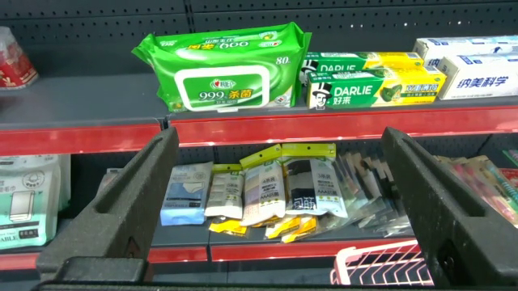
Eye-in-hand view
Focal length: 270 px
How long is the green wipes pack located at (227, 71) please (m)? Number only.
0.181
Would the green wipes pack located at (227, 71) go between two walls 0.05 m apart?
no
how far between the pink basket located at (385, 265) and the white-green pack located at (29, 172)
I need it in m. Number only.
1.053
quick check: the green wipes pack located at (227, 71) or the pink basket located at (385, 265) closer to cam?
green wipes pack
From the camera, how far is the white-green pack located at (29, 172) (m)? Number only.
0.715
